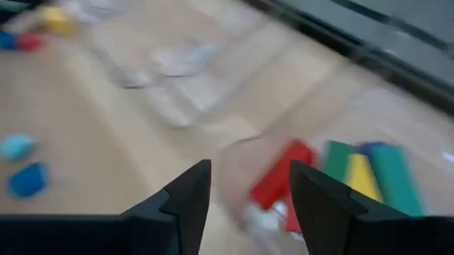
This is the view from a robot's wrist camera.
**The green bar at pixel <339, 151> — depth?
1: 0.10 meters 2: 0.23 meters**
2

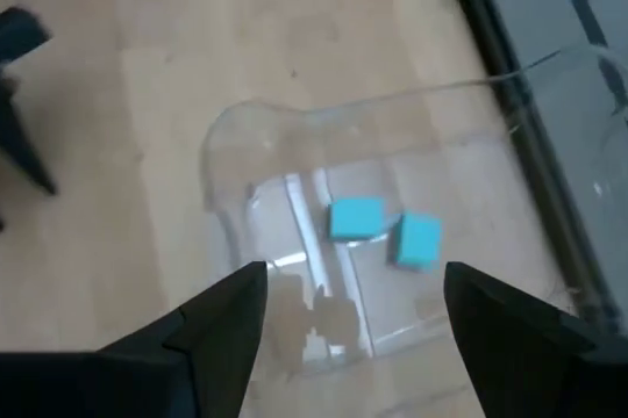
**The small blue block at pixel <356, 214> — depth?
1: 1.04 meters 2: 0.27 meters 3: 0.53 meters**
2

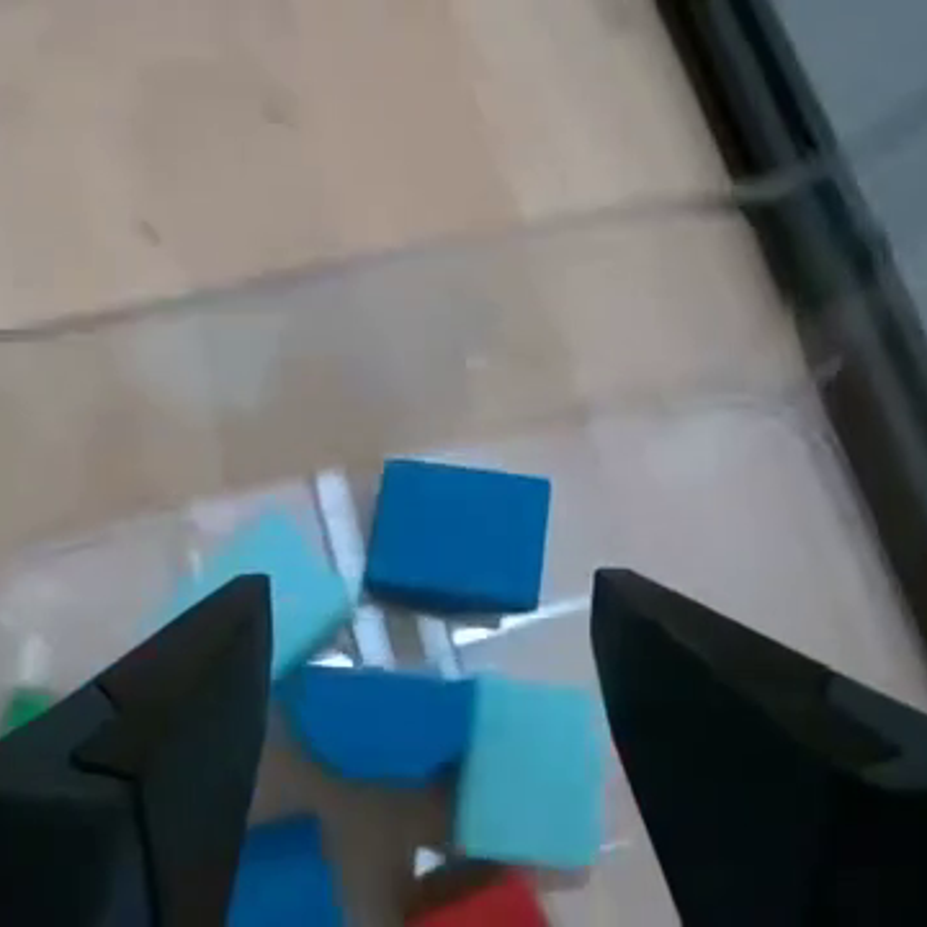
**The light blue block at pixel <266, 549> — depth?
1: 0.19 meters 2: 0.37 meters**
1

